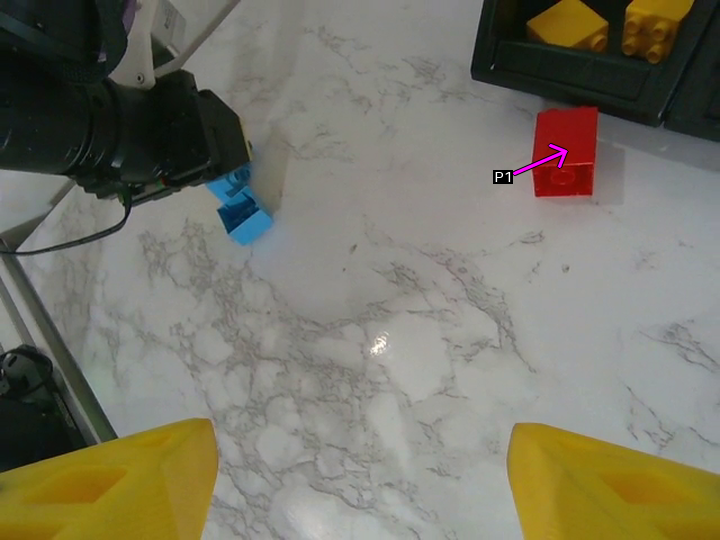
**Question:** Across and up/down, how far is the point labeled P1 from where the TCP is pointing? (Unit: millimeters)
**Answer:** 109 mm to the right, then 32 mm up

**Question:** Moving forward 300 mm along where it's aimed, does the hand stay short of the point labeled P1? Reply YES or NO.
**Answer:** NO

